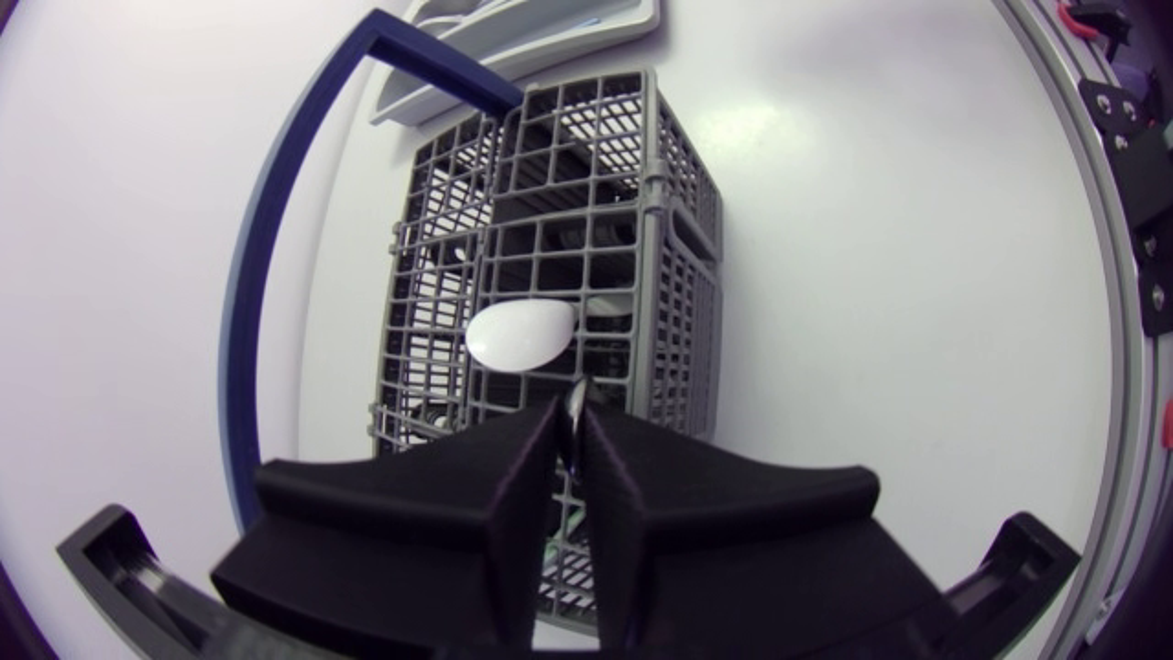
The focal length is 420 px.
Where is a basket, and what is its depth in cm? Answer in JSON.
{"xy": [563, 209], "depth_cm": 16.1}
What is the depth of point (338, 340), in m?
0.477
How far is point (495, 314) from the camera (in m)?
0.122
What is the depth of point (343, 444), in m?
0.431
